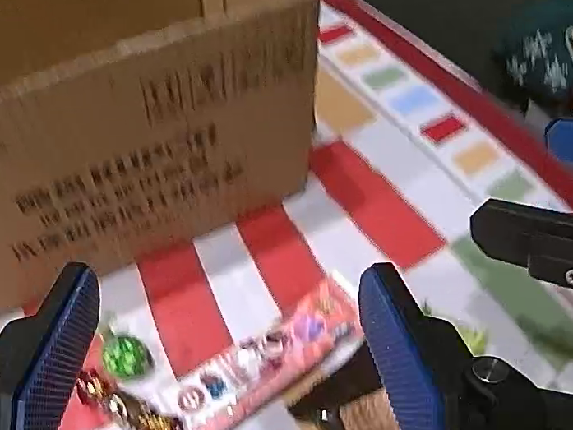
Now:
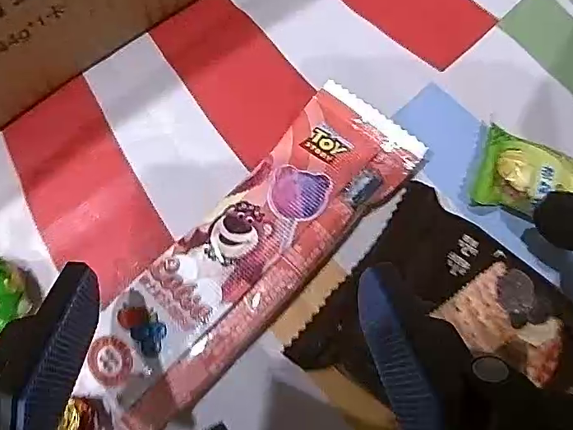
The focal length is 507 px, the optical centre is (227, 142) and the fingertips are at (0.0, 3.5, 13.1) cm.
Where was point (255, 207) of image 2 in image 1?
[283, 332]
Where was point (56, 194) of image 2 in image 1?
[168, 308]
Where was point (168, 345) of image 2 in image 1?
[225, 396]
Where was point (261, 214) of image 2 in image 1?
[286, 336]
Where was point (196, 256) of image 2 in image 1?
[247, 352]
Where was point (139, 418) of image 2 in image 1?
out of view
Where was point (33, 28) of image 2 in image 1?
[177, 214]
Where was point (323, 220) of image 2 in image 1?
[319, 344]
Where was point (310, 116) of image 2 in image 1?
[321, 289]
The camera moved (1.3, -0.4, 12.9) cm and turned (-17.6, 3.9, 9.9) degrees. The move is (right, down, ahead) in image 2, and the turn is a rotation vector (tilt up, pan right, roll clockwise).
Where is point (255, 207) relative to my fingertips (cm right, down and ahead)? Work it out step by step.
Match in image 1: (283, 332)
Lens distortion: too large to triangulate
Depth ≈ 14.0 cm
Right of the camera = (x - centre x) × depth / focal length = (255 - 227) × 14.0 / 507 = 0.8 cm
Down from the camera = (y - centre y) × depth / focal length = (207 - 142) × 14.0 / 507 = 1.8 cm
From the fingertips = (right, down, depth) - fingertips = (0.8, 1.8, 14.0) - (0.0, 3.5, 13.1) = (0.8, -1.7, 0.9) cm
Between the fingers? maybe
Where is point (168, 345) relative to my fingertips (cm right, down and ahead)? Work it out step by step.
Match in image 1: (225, 396)
Lens distortion: too large to triangulate
Depth ≈ 12.6 cm
Right of the camera ≈ -1.6 cm
Down from the camera ≈ 5.4 cm
From the fingertips = (right, down, depth) - fingertips = (-1.6, 5.4, 12.6) - (0.0, 3.5, 13.1) = (-1.6, 1.9, -0.5) cm
Between the fingers? maybe
